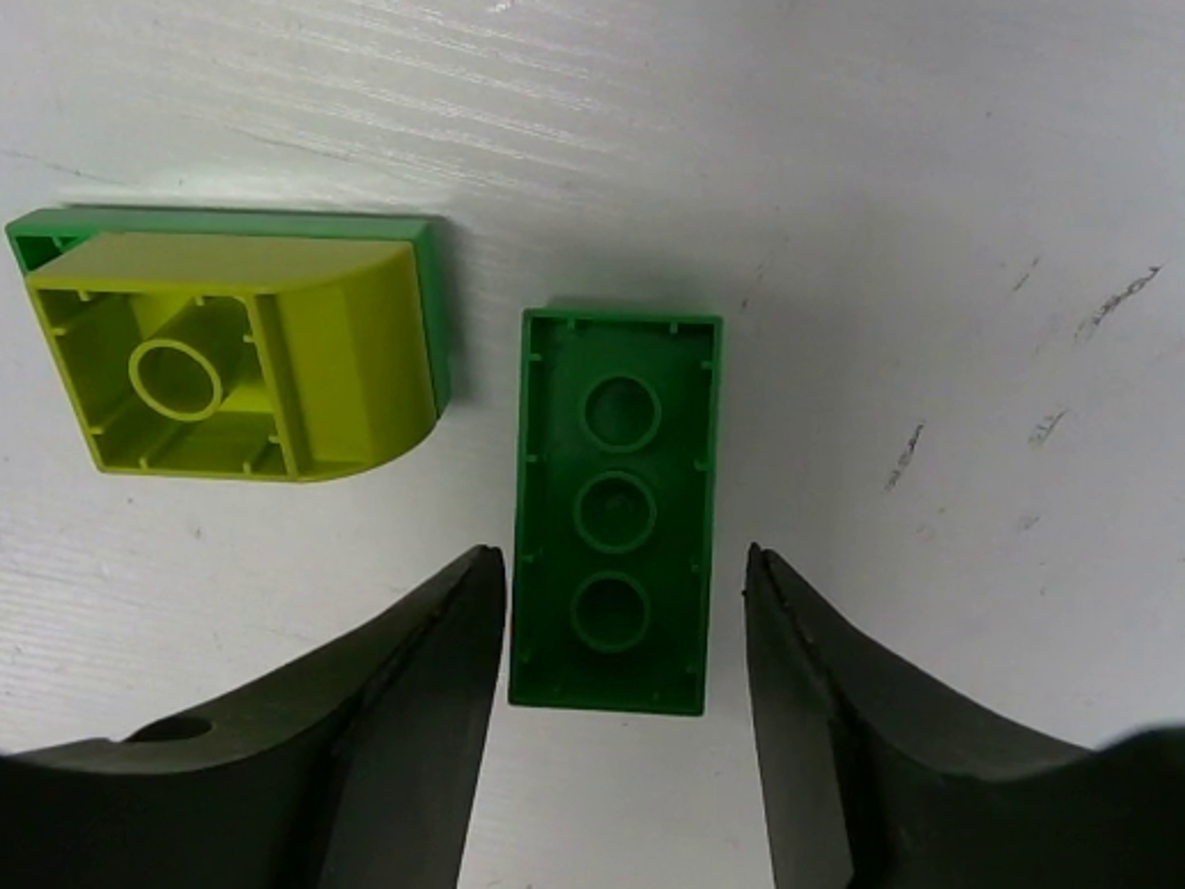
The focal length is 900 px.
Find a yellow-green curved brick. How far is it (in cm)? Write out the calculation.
Pixel: (237, 350)
Opposite edges: (224, 478), (231, 209)
Size in the image = √((231 - 224)² + (478 - 209)²) = 269 px
True size ≈ 4.2 cm
Depth = focal length × true size / size in the image = 900 × 4.2 / 269 = 14.1 cm
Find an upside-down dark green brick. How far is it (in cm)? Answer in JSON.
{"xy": [612, 508], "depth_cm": 14.4}
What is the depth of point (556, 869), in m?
0.24
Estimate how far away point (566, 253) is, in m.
0.15
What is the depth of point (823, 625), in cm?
10.7
